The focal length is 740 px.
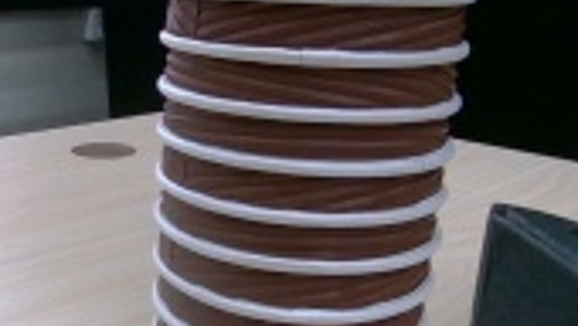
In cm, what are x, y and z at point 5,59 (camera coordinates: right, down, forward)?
(-63.2, -23.5, 157.4)

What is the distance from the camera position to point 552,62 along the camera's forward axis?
89.0cm

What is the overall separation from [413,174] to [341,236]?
0.025 m

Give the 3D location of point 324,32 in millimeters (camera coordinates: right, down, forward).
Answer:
(7, -32, 189)

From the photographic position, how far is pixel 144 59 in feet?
4.848

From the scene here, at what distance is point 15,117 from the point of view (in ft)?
5.331

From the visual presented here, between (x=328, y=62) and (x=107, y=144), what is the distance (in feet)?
1.315

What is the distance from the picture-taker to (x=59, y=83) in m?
1.700

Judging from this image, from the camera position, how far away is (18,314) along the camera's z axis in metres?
0.279

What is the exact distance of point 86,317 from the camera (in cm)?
28.4

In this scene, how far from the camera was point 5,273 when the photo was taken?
0.317 meters

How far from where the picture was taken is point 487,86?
36.88 inches

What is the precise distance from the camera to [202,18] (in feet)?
0.652

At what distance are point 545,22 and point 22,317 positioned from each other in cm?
74.8

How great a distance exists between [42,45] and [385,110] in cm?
158.4

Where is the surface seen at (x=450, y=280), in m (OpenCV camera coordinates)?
(0.070, 0.054, 0.358)
